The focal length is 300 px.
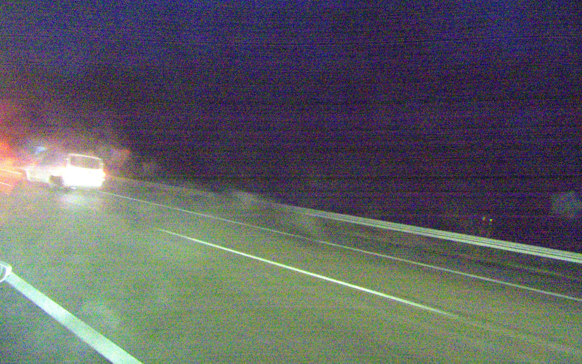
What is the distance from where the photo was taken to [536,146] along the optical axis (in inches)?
617

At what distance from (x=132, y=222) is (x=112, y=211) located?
213 centimetres

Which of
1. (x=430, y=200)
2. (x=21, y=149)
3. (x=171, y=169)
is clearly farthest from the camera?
(x=21, y=149)

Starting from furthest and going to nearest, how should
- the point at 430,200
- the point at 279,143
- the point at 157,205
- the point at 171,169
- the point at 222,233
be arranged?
the point at 171,169 > the point at 279,143 > the point at 430,200 > the point at 157,205 > the point at 222,233

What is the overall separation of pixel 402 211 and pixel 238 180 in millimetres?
13113

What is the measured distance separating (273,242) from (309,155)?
12.2 m

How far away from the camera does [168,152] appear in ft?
97.2

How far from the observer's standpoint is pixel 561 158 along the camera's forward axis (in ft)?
80.3

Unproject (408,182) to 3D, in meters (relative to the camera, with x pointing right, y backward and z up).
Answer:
(7.22, -18.54, 0.45)

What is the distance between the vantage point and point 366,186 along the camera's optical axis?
17844mm

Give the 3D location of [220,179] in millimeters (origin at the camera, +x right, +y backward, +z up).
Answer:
(-9375, -39175, 1399)

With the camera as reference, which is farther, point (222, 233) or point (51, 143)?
point (51, 143)

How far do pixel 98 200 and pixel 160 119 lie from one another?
27583 mm

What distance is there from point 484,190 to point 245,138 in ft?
52.9

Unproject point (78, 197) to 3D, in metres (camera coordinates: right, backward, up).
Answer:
(-9.42, -13.21, -0.31)

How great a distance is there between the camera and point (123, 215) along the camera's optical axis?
9.75m

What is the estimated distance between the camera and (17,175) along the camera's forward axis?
1255 inches

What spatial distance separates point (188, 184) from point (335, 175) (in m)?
14.4

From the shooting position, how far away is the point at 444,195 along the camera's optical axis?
17545 mm

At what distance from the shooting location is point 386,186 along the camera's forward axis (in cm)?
1773

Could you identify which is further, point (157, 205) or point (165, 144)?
point (165, 144)

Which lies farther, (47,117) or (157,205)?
(47,117)

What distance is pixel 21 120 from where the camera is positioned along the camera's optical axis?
31714 mm
